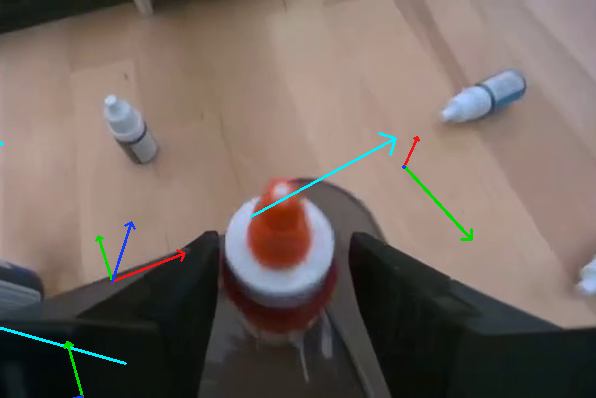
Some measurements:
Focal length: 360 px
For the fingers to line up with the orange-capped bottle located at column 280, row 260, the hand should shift 4 millimeters to the left.
